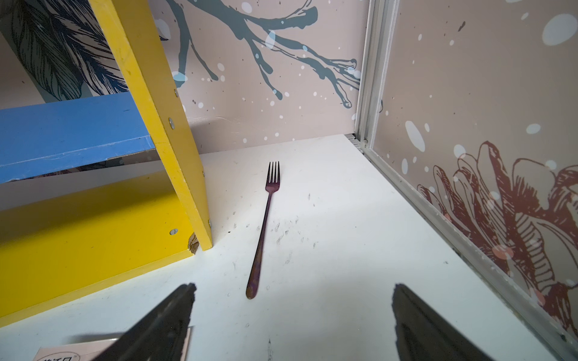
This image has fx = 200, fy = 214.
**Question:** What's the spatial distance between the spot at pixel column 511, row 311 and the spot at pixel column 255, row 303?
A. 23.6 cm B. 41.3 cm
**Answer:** A

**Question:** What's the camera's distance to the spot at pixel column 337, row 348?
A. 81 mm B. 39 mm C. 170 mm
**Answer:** C

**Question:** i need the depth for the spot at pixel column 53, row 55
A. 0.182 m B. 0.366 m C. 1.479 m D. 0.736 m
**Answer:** B

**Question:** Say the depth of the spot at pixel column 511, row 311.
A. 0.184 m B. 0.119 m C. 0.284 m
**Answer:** A

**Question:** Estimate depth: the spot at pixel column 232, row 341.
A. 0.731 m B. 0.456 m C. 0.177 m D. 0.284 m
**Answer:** C

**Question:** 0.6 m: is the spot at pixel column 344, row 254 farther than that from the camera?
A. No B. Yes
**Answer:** A

